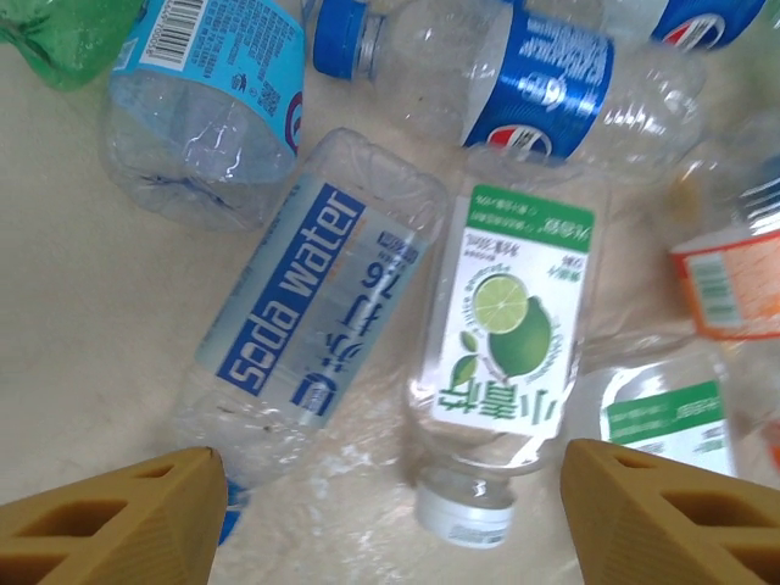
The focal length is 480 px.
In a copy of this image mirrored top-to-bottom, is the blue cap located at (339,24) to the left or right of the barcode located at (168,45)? right
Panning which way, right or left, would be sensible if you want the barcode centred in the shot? left
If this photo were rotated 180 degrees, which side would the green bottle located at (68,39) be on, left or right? right
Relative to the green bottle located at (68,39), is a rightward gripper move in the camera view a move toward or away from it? away from
